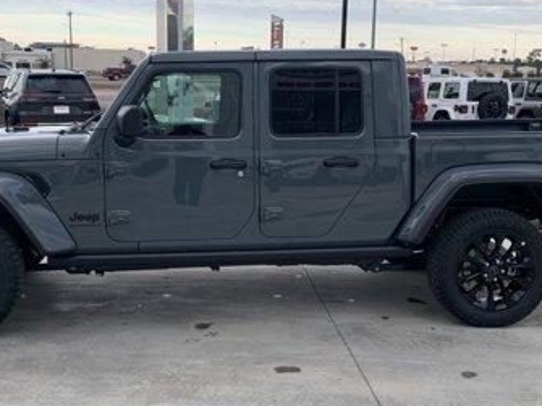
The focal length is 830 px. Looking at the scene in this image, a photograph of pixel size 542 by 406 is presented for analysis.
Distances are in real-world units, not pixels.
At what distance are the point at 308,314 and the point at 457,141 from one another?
5.22 feet

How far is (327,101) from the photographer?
5.38 m

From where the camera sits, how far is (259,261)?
5.40 m

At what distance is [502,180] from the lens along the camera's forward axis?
5.37 metres

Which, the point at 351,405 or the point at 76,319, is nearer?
the point at 351,405

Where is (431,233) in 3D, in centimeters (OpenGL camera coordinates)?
(109, -21, -566)

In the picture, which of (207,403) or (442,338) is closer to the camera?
(207,403)

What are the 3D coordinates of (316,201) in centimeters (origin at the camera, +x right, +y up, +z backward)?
(29, 1, -536)

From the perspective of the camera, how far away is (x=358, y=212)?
5414 mm

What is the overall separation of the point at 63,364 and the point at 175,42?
742 cm

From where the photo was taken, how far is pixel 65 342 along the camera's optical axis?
5272mm

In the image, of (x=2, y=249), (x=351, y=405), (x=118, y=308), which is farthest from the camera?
(x=118, y=308)

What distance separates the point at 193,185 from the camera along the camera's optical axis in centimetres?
523

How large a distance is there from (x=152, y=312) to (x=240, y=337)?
2.71 ft

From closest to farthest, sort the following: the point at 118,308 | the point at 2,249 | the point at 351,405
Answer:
the point at 351,405 → the point at 2,249 → the point at 118,308

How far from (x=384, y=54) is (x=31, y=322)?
299cm

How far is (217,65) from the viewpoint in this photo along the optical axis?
5.28m

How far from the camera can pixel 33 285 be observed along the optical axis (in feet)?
21.7

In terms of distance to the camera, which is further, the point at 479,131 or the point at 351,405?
the point at 479,131

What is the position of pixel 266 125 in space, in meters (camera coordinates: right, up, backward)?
(-0.03, 0.50, -5.28)

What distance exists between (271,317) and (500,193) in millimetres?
1800

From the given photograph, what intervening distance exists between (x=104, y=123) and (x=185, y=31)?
267 inches

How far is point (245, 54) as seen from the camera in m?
5.31
